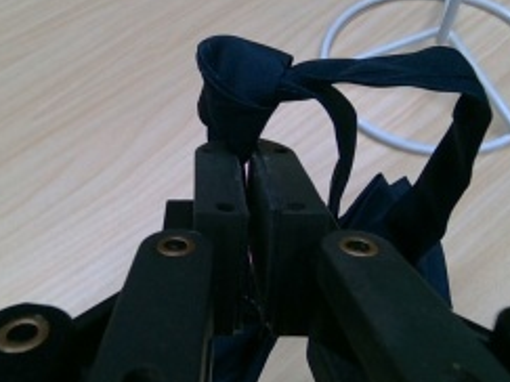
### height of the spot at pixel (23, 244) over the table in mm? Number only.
0

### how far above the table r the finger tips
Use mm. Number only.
129

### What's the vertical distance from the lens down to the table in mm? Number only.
229

